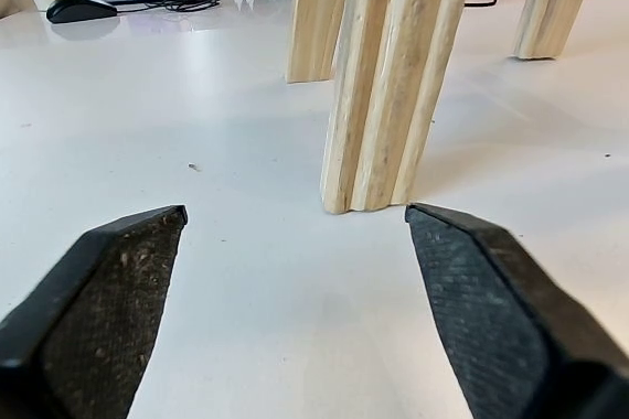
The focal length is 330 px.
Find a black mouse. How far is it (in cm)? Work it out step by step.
Location: (80, 7)
Opposite edges: (47, 11), (108, 3)
Span in pixels = √((108 − 47)² + (11 − 3)²) = 62 px
Actual span ≈ 10.5 cm
Distance from the camera = focal length × actual span ÷ span in pixels = 330 × 10.5 ÷ 62 = 55.9 cm
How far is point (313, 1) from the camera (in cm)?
24.1
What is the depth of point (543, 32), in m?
0.28
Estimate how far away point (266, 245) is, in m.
0.14
